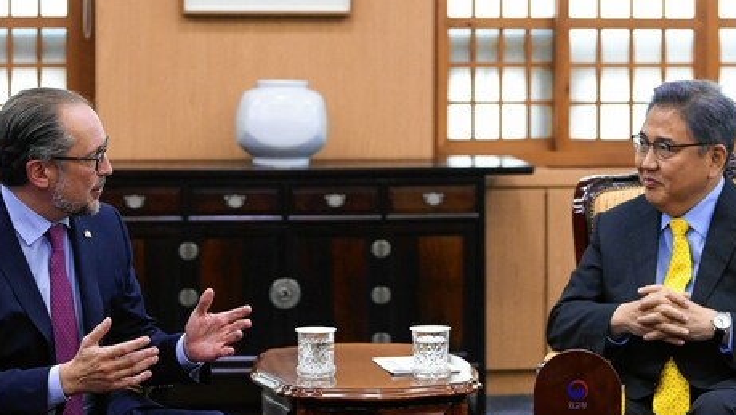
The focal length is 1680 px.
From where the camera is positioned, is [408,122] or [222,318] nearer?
[222,318]

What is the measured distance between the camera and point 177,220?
6583 millimetres

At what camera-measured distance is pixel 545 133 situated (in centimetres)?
769

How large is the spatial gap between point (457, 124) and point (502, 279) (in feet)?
2.56

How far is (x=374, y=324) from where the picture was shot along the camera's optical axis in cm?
671

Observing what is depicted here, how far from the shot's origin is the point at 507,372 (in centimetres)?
739

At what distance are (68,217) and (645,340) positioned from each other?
147 cm

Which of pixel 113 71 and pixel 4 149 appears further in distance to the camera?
pixel 113 71

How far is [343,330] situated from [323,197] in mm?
542

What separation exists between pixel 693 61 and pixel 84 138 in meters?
4.51

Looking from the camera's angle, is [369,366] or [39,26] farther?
[39,26]

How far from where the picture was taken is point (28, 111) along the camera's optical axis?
3.75 metres

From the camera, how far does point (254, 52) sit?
23.4ft

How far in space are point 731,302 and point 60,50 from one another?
4.00 meters

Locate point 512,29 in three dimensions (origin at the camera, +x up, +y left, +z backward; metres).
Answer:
(0.81, -0.66, -7.63)

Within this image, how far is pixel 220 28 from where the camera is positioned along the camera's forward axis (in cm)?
712

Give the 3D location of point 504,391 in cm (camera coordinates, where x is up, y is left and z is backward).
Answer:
(-82, -60, -740)

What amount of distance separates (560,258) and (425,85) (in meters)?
0.96

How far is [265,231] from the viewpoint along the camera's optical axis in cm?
663

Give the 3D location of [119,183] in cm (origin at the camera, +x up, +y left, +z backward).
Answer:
(9, 97, -651)

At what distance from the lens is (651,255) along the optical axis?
4.33 meters
